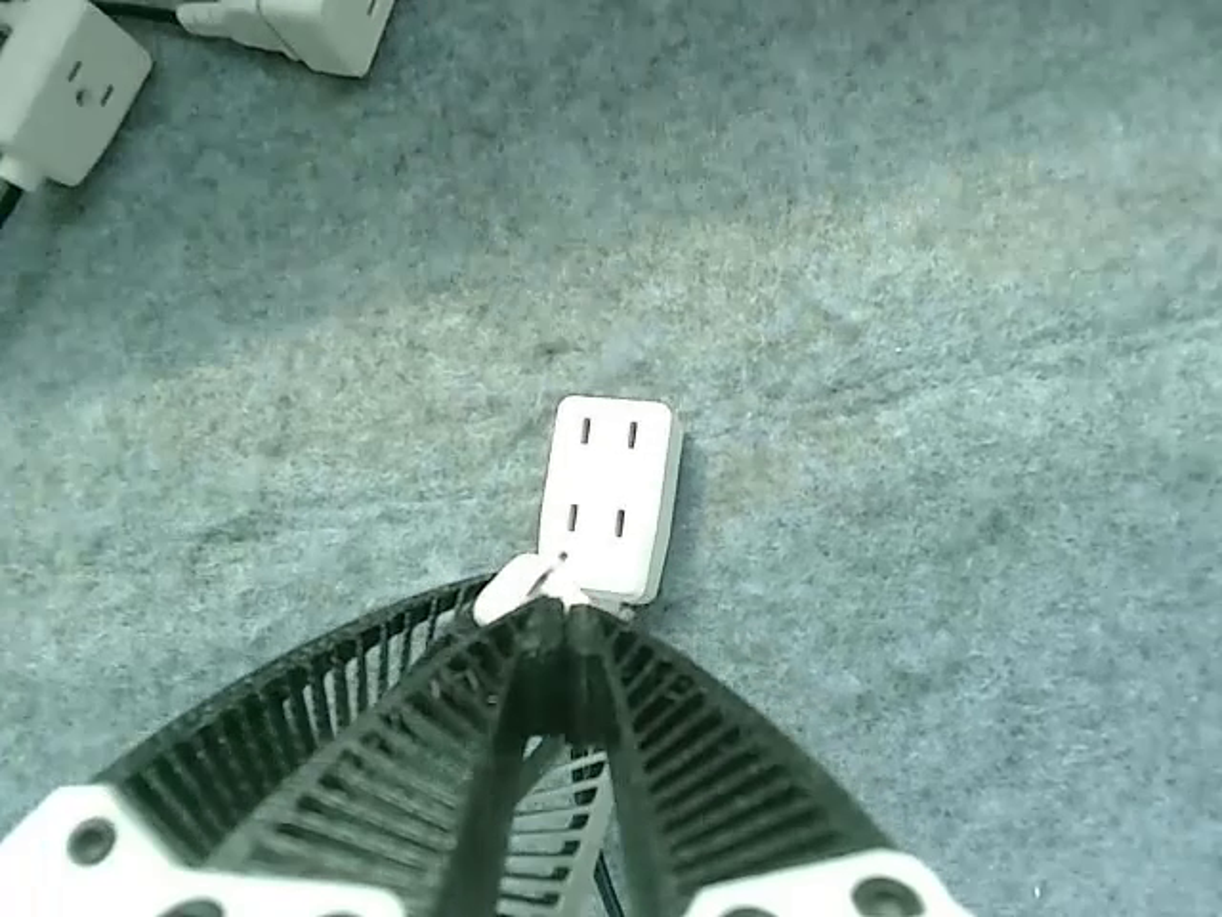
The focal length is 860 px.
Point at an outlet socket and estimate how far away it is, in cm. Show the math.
Location: (611, 493)
Opposite edges: (545, 489), (673, 510)
Apparent size = √((673 − 545)² + (510 − 489)²) = 130 px
Real size ≈ 3.2 cm
Depth = focal length × real size ÷ apparent size = 860 × 3.2 ÷ 130 = 21.2 cm
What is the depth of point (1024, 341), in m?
0.225
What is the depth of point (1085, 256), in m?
0.227
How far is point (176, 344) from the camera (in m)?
0.254
